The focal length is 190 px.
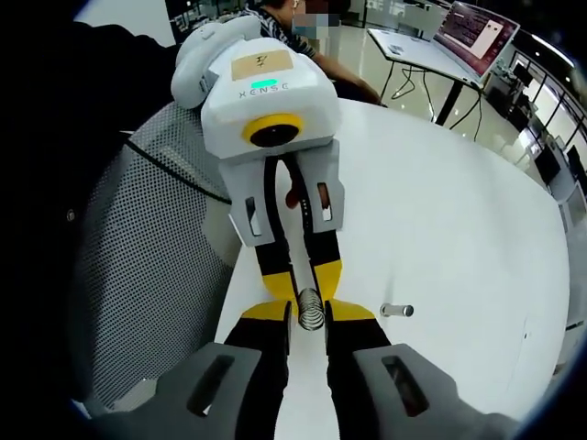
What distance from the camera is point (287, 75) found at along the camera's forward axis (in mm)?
63

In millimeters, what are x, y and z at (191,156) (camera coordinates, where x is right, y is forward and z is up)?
(-118, 177, 66)

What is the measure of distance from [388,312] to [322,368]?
0.321ft

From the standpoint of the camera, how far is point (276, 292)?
5.42 inches

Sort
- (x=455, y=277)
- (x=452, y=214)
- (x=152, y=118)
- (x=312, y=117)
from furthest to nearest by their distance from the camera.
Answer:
(x=452, y=214)
(x=455, y=277)
(x=152, y=118)
(x=312, y=117)

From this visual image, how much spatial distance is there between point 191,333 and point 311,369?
0.16 meters

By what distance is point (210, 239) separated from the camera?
0.23 metres

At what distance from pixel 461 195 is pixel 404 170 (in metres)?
0.13

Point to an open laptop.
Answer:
[477, 38]

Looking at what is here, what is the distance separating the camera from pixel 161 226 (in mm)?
160

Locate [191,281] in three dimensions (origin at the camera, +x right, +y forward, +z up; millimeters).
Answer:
(-131, 198, -77)

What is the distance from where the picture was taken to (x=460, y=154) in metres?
0.31

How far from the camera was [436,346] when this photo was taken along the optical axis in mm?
163

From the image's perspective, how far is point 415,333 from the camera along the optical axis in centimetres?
17.7

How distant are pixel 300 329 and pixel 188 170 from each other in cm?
21.4

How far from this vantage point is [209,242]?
0.22m

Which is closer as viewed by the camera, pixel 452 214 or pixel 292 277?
pixel 292 277

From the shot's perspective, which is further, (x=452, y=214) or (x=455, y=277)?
(x=452, y=214)
